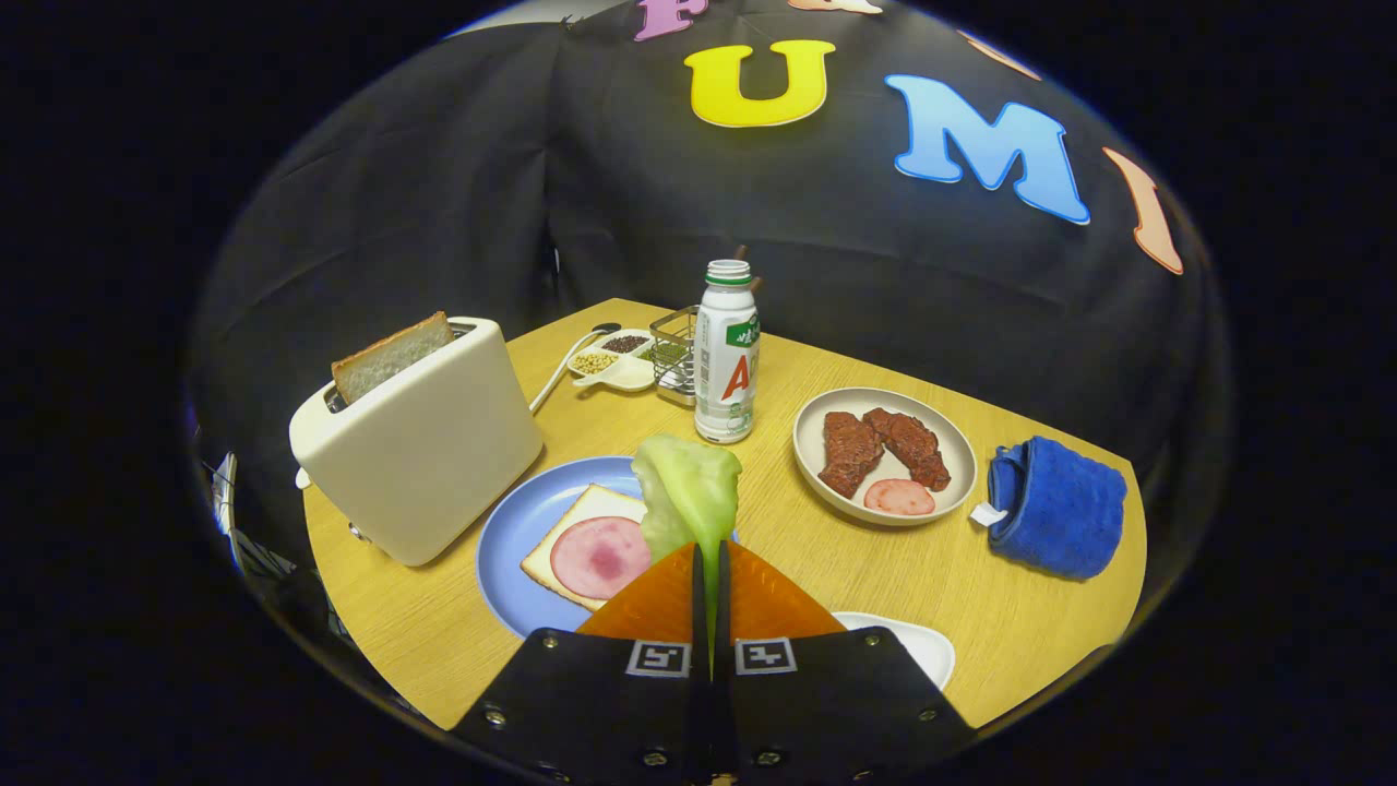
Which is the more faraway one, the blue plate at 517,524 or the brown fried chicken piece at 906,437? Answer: the brown fried chicken piece
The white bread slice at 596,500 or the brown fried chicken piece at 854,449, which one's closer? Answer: the white bread slice
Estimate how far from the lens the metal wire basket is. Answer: 45.0 centimeters
